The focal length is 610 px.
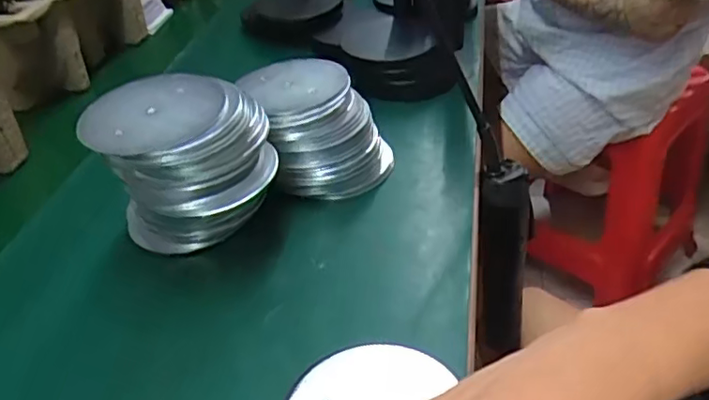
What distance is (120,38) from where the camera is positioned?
0.758 metres

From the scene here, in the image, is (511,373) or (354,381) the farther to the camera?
(354,381)

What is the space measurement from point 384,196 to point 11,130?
13.66 inches

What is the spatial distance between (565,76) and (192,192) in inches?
30.11

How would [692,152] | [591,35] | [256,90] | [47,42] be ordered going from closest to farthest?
[256,90]
[47,42]
[591,35]
[692,152]

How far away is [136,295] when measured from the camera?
0.406m

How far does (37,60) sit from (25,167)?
0.128m

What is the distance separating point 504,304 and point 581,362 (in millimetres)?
229

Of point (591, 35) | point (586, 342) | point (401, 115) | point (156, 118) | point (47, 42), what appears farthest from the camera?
point (591, 35)

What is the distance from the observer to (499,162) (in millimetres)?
477

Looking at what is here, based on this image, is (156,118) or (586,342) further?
(156,118)

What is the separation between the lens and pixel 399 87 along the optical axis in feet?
1.873

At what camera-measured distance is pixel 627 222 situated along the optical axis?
130.2 centimetres

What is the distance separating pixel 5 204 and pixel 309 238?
0.939 ft

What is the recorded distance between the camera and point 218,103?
396 mm

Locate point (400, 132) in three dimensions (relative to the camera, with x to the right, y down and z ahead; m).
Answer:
(0.041, -0.059, 0.534)

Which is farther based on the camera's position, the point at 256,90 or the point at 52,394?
the point at 256,90

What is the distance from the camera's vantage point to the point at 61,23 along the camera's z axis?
24.75 inches

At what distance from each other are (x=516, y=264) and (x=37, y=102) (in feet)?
1.698

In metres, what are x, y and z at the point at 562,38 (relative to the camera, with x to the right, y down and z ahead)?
(0.334, -0.260, 0.984)

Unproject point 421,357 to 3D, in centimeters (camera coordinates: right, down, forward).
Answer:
(3.7, 8.6, 33.3)

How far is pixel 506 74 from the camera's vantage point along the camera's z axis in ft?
3.894

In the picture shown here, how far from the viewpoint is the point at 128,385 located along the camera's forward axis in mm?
350
